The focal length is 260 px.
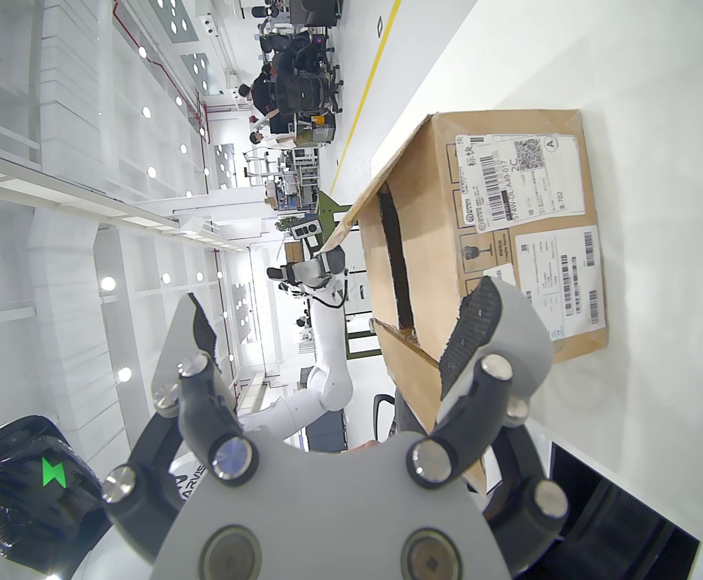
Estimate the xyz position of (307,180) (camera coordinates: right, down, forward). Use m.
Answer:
(-0.726, -2.081, 5.567)

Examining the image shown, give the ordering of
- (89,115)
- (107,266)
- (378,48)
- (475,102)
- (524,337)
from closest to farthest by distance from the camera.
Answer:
(524,337), (475,102), (378,48), (89,115), (107,266)

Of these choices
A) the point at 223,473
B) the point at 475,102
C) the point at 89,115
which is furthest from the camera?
the point at 89,115

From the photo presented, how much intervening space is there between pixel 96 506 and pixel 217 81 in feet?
25.73

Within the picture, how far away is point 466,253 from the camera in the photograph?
0.713 feet

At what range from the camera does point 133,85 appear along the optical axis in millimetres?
4736

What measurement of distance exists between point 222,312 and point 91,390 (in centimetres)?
358.8

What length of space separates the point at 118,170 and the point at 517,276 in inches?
240.08

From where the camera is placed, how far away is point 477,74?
34.9cm

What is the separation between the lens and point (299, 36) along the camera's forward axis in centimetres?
347.3

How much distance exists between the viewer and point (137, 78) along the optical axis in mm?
4799

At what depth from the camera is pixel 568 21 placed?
8.36 inches

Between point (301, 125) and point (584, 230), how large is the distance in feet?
14.74

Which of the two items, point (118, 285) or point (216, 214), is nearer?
point (118, 285)

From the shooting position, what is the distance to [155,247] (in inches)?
223.21

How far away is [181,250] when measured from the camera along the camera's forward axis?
653.0 centimetres

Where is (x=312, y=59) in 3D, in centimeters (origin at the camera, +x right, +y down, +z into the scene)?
(-39.3, -305.7, 349.9)

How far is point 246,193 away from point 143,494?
6.44 meters

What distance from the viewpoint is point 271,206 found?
19.238 ft

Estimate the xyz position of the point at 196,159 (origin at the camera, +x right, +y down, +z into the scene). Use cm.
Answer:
(-367.6, -302.8, 650.2)

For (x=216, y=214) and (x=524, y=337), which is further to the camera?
(x=216, y=214)

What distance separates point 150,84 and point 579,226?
760.6 cm

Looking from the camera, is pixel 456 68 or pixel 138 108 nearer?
pixel 456 68
